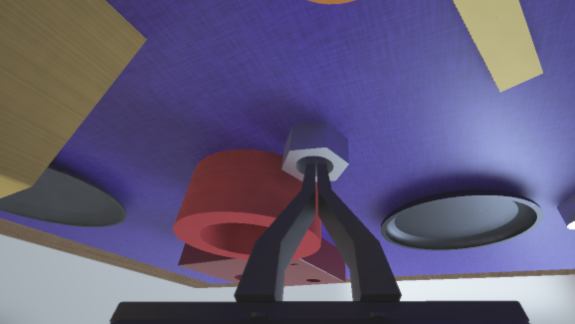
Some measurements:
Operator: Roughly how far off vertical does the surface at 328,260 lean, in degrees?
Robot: 0
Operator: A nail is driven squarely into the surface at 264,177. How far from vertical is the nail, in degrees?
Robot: 90
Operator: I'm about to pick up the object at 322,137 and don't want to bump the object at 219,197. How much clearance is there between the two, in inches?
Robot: 0.3
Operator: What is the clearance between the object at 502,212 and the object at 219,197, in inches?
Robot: 2.6
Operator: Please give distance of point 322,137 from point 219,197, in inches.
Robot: 3.1
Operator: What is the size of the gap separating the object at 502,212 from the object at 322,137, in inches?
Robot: 3.4
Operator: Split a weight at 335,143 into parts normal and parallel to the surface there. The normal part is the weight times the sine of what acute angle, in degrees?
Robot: 0
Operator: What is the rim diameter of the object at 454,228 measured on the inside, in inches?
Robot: 5.2
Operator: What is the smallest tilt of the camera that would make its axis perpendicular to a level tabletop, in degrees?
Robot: 57
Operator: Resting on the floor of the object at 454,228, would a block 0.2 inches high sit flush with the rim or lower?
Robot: Yes
